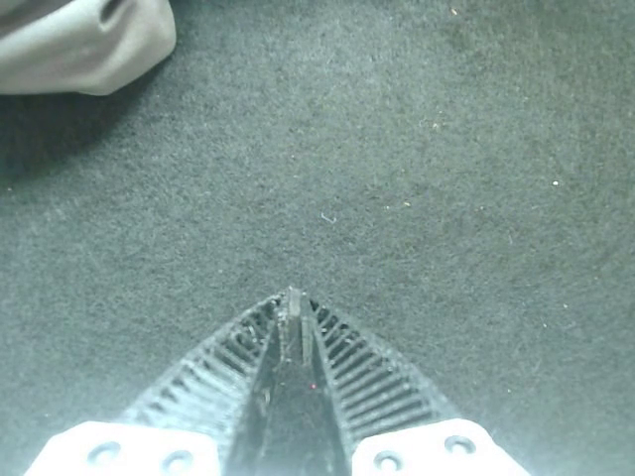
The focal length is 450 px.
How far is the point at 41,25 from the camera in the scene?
5.52 inches

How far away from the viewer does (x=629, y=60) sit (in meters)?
0.150

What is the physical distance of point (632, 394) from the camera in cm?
14.2

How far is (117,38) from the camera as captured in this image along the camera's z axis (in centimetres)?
14.9
